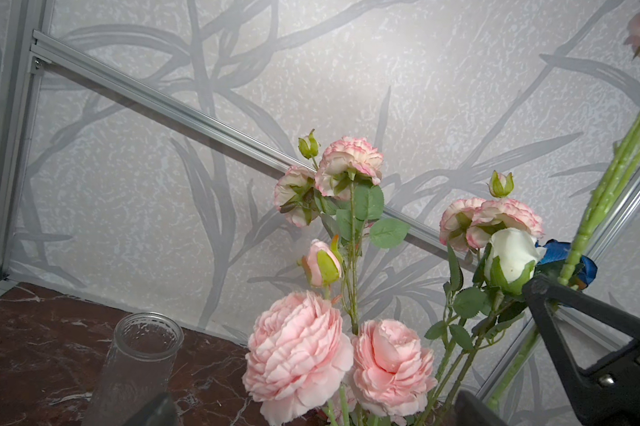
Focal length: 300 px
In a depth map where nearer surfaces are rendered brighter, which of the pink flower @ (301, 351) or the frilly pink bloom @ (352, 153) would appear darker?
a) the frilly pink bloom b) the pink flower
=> a)
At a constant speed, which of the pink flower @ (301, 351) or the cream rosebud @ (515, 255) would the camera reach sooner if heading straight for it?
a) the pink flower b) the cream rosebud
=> a)
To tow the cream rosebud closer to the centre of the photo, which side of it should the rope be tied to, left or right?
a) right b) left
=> b)
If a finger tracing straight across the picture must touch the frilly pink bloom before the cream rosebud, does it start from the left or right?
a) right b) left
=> b)
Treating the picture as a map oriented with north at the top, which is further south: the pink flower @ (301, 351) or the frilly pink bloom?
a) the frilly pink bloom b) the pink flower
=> b)
